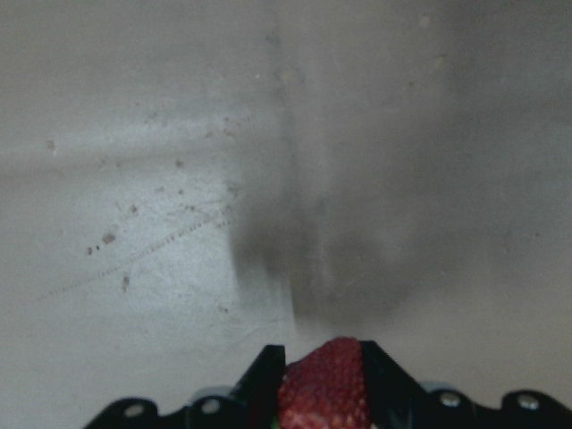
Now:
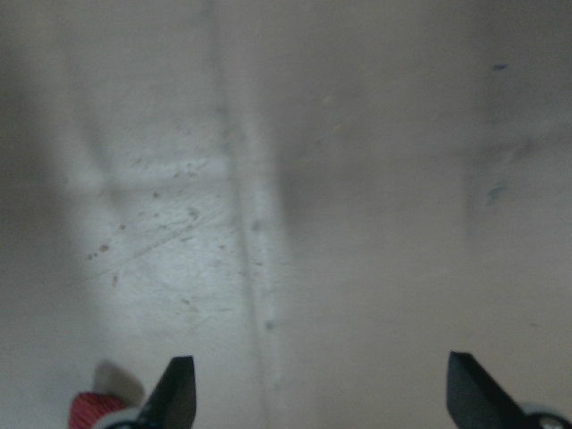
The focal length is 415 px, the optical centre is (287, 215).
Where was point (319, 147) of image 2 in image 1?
[413, 89]
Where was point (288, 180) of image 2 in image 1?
[366, 139]
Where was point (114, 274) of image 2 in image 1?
[125, 274]
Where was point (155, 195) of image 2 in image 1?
[178, 163]
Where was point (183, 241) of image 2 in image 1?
[219, 228]
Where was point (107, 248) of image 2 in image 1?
[114, 238]
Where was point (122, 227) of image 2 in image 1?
[134, 209]
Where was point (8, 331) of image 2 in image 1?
out of view
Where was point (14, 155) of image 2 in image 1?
out of view
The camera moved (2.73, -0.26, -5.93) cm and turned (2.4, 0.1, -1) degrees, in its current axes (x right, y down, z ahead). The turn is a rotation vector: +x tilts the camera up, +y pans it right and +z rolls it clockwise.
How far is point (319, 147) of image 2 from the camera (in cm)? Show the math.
In image 1: (413, 89)
Lens distortion: small
Without the rotation = (413, 89) rotated by (-2.4, -0.1, 1) degrees = (413, 110)
Shift in x = 413 - 319 = 94 px
Pixels from centre = 413 - 287 = 126 px
Depth = (focal length · move right - pixels from centre · move ahead) / shift = (415 · 2.73 - 126 · (-5.93)) / 94 = (1132.95 - (-747.18)) / 94 = 1880.13 / 94 = 20.0 cm
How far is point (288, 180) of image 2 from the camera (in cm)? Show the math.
In image 1: (366, 139)
Lens distortion: small
Without the rotation = (366, 139) rotated by (-2.4, -0.1, 1) degrees = (366, 158)
Shift in x = 366 - 288 = 78 px
Pixels from centre = 366 - 287 = 79 px
Depth = (focal length · move right - pixels from centre · move ahead) / shift = (415 · 2.73 - 79 · (-5.93)) / 78 = (1132.95 - (-468.47)) / 78 = 1601.42 / 78 = 20.5 cm
